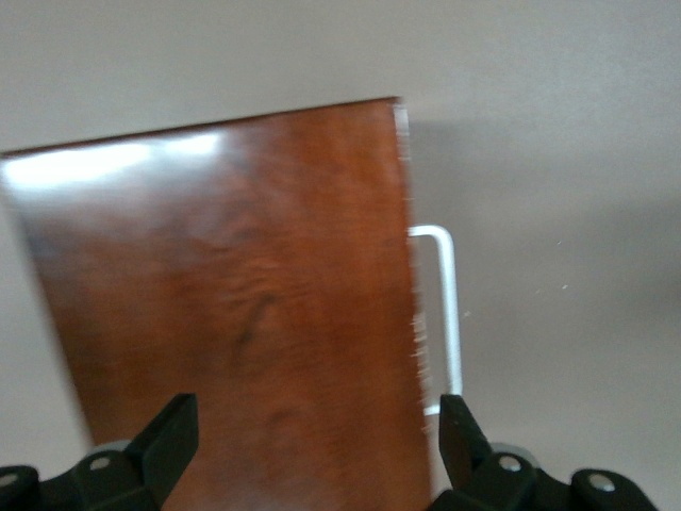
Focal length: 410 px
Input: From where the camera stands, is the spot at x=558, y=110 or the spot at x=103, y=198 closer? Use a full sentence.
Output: In this photo, of the spot at x=558, y=110 and the spot at x=103, y=198, the one closer to the camera is the spot at x=103, y=198.
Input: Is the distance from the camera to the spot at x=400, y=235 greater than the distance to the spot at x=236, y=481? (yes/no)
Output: No.
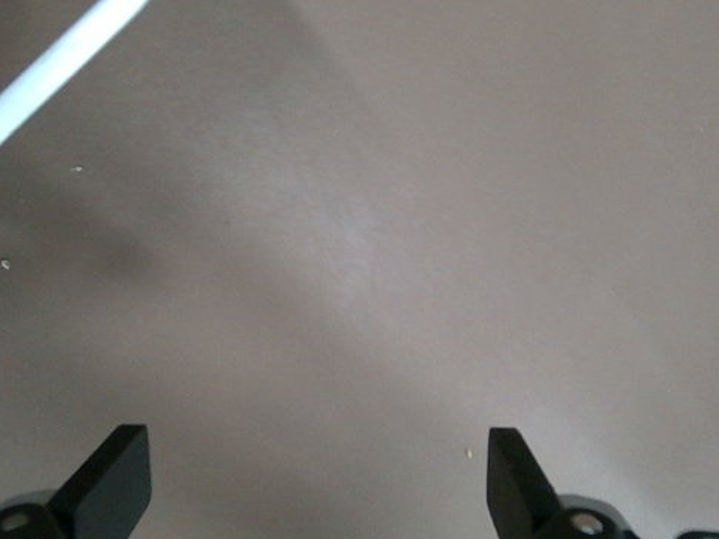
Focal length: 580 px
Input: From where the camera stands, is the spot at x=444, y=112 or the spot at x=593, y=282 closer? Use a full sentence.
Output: In this photo, of the spot at x=444, y=112 and the spot at x=593, y=282, the one closer to the camera is the spot at x=444, y=112.
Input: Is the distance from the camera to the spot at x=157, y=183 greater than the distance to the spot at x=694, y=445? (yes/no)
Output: No.
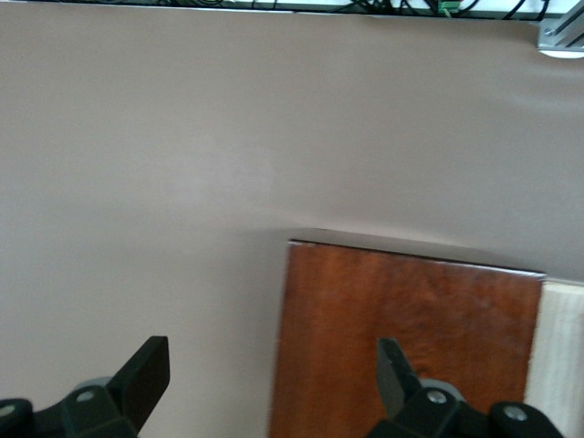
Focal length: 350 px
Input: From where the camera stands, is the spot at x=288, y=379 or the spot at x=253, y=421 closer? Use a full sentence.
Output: In this photo, of the spot at x=288, y=379 and the spot at x=253, y=421, the one closer to the camera is the spot at x=288, y=379.
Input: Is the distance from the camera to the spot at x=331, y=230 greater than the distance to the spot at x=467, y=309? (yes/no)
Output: Yes.
